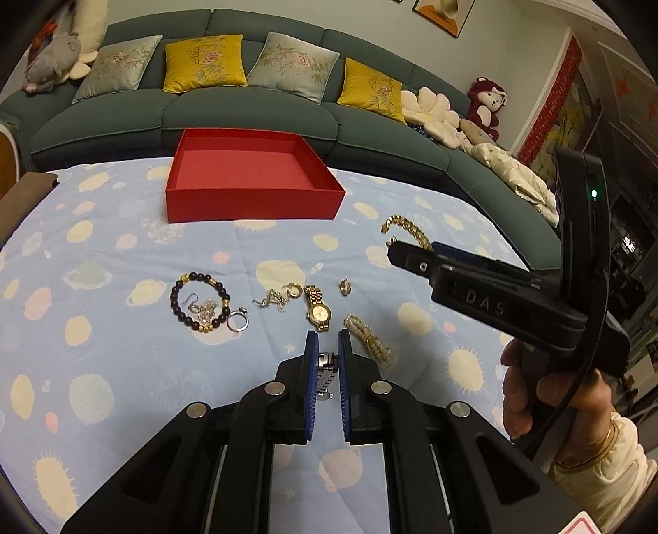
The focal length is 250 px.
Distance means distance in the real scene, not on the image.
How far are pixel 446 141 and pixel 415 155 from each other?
0.428m

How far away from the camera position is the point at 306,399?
0.239 feet

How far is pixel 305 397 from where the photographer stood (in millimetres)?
74

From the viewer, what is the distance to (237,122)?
0.754m

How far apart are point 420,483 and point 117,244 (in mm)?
335

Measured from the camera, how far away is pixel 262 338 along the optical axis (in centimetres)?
21.9

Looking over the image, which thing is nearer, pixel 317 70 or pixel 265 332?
pixel 265 332

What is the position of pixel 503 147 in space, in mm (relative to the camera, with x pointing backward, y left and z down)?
(-1700, -1567, -1172)

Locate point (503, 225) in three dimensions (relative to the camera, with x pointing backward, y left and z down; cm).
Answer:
(-93.3, -77.5, -22.6)

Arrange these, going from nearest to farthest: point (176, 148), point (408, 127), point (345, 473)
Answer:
1. point (345, 473)
2. point (176, 148)
3. point (408, 127)

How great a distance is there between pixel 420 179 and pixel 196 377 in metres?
1.353

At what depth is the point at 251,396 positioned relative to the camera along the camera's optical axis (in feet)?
0.228

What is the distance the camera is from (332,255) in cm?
32.2

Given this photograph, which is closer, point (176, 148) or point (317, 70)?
point (176, 148)

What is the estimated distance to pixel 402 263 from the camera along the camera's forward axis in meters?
0.174

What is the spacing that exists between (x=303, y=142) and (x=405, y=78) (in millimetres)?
1559

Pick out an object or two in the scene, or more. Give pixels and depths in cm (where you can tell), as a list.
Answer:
- dark bead bracelet [199, 302]
- silver watch [326, 369]
- gold hoop [299, 290]
- light blue patterned cloth [103, 349]
- pearl bracelet [367, 341]
- gold watch [317, 311]: 24.9 cm

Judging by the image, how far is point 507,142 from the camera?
1641mm
